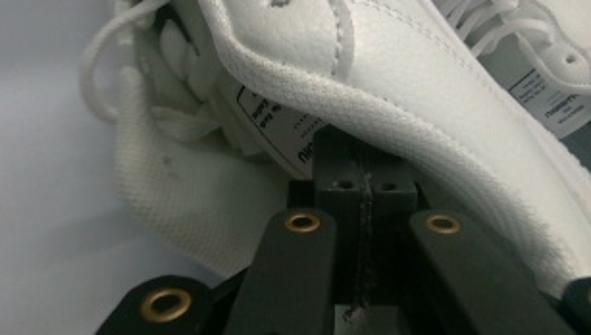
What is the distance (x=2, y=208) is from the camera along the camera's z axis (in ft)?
0.436

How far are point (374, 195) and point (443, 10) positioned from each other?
232 mm

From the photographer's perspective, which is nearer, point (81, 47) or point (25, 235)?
point (25, 235)

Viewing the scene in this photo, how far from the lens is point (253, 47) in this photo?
9.1 centimetres

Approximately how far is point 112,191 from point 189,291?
0.098 m

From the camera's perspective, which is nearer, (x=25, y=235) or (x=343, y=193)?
(x=343, y=193)

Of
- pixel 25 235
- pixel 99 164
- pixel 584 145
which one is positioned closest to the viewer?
pixel 25 235

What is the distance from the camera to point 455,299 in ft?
0.192

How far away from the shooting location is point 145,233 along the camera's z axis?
14.6 cm

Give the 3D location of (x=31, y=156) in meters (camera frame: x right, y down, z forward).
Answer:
(-0.088, -0.004, 0.145)

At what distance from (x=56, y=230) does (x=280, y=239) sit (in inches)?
3.77

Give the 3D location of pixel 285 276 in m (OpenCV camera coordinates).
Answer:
(-0.001, 0.016, 0.064)

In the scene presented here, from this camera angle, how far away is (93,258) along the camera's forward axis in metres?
0.135

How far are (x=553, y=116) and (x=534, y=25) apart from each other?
5.7 cm

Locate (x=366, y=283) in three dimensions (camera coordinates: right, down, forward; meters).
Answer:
(0.015, 0.025, 0.087)

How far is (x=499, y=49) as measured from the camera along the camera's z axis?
9.43 inches

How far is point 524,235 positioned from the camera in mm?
87

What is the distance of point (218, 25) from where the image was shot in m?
0.093

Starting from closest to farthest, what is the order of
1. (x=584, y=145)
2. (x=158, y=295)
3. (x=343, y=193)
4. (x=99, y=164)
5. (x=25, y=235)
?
(x=158, y=295) → (x=343, y=193) → (x=25, y=235) → (x=99, y=164) → (x=584, y=145)

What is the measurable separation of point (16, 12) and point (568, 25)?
0.269m

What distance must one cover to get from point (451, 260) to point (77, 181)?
5.02 inches

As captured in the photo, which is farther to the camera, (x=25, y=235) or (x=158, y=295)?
(x=25, y=235)

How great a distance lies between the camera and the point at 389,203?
3.29 inches
